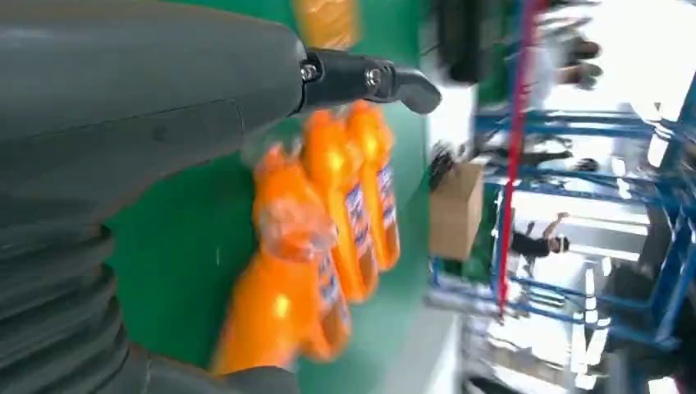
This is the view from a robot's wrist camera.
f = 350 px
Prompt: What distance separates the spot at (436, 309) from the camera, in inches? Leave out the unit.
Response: 76.6

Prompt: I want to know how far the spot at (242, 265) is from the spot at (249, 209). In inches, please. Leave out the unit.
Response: 2.5

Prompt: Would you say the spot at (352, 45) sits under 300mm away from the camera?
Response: No

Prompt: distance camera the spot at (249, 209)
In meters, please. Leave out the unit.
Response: 0.393

